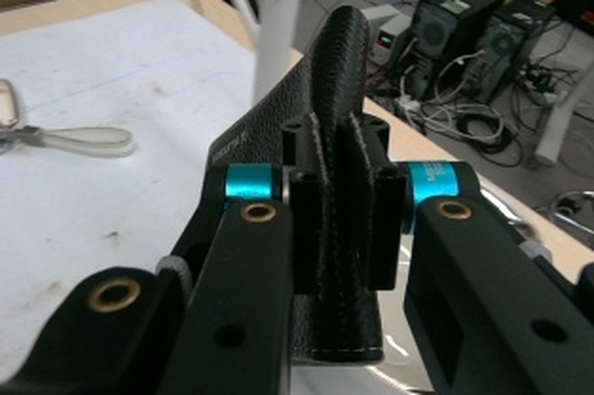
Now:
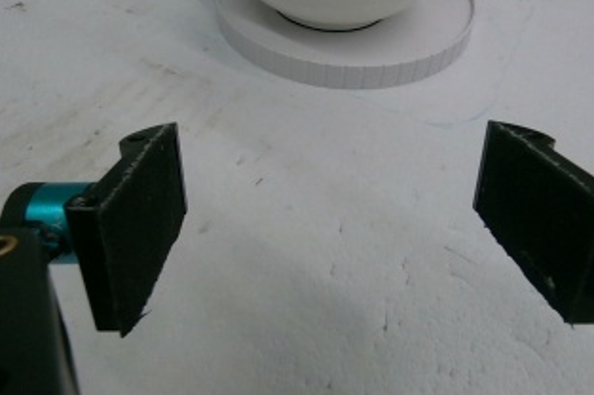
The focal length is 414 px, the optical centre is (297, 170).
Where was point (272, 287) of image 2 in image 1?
out of view
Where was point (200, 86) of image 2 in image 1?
out of view
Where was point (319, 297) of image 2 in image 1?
out of view
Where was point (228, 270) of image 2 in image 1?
out of view
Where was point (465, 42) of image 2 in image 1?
out of view
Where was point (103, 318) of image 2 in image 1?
on the gripper
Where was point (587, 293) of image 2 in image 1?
on the gripper
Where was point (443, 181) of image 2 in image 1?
out of view
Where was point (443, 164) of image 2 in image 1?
out of view
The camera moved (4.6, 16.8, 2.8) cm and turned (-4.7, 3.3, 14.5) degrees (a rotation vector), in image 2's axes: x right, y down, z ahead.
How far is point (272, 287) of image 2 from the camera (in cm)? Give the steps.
In image 1: out of view, so can't triangulate
Depth by eye ≈ 15.4 cm
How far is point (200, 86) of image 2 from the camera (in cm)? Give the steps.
In image 1: out of view, so can't triangulate
Depth by eye ≈ 22.5 cm
